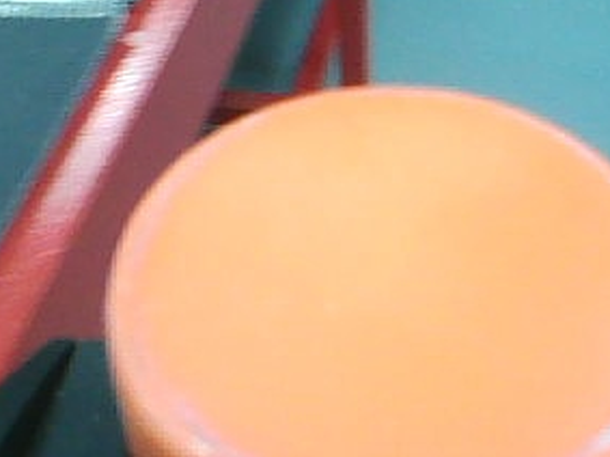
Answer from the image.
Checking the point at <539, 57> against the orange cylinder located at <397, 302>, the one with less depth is the orange cylinder located at <397, 302>.
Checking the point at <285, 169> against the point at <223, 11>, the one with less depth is the point at <285, 169>.
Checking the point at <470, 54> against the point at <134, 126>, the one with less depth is the point at <134, 126>.
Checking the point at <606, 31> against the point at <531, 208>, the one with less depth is the point at <531, 208>.
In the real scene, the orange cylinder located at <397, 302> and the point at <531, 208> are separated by 16 mm, point to point.
